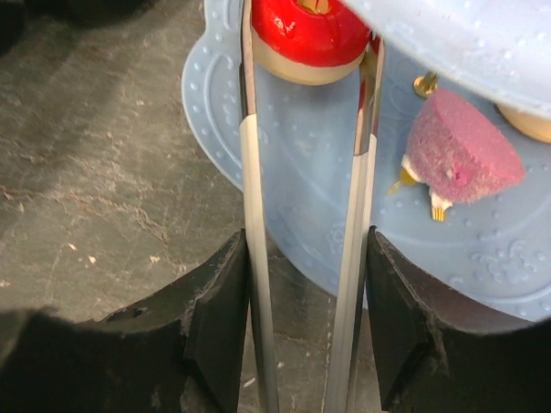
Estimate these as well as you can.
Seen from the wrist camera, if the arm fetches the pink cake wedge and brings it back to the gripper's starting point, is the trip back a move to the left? Yes.
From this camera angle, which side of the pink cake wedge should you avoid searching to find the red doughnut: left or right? Right.
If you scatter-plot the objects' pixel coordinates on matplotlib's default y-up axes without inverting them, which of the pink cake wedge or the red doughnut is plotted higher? The pink cake wedge.
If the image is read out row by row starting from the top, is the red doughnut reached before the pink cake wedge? Yes.
